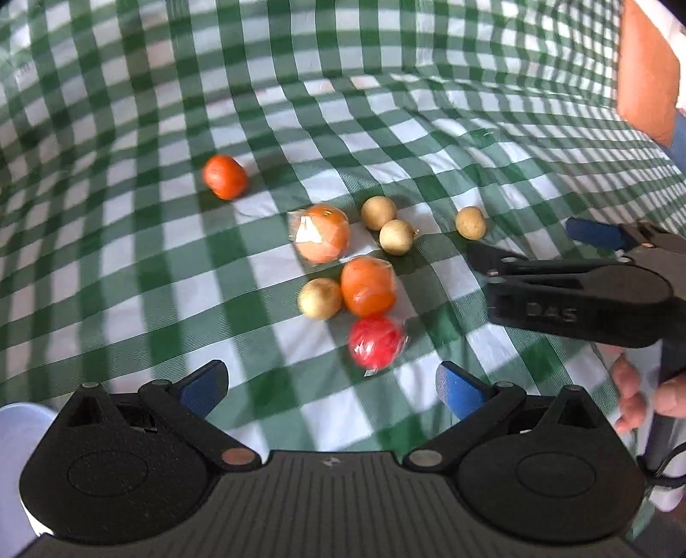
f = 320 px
The camera defines the axes x right, y down, z forward. What's the position of the pale ball relative to it in metres?
Answer:
(-0.008, 0.007, 0.188)
